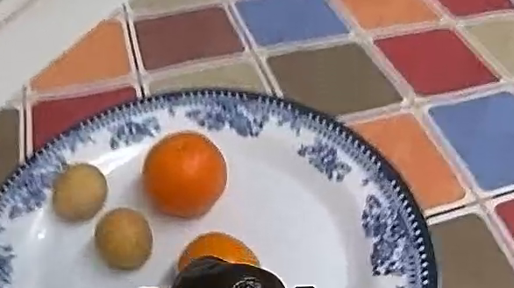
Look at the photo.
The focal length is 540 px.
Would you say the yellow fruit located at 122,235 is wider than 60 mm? no
